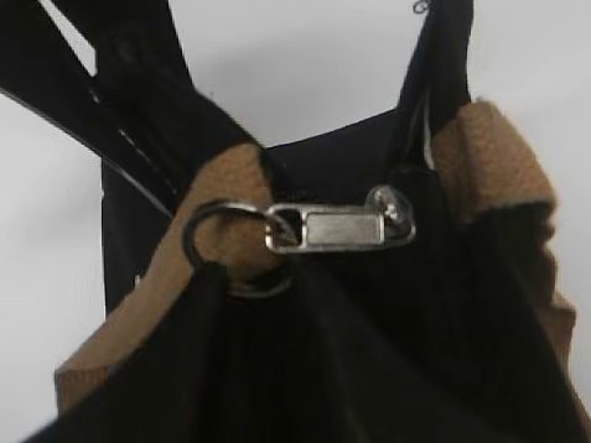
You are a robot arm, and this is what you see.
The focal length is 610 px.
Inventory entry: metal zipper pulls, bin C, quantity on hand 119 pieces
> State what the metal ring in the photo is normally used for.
Linking or hanging things together
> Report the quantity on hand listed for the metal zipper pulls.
The listed quantity on hand is 119 pieces.
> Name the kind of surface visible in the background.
A plain white or pale grey surface
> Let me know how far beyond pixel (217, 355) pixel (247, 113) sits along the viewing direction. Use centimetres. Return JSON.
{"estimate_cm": 22}
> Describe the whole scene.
A metal pull-like piece with a ring attached sits in the middle of the view, in front of black and tan material. Dark straps or strips extend toward the top, and the lower part is dark and blurry. The background is plain and pale.
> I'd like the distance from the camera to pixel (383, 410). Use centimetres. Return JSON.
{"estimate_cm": 7}
